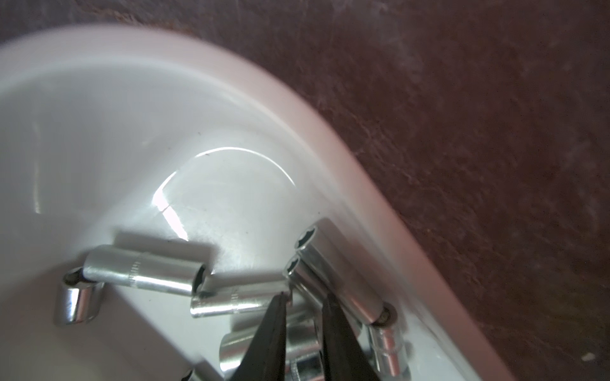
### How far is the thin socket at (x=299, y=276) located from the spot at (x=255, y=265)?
2.5 centimeters.

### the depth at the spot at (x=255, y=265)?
11.0 centimeters.

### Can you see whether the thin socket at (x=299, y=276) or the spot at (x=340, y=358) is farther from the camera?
The thin socket at (x=299, y=276).

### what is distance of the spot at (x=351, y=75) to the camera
9.8 centimeters.

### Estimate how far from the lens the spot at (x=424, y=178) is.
10.6 centimeters.

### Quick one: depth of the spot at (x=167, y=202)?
10.1 centimeters.

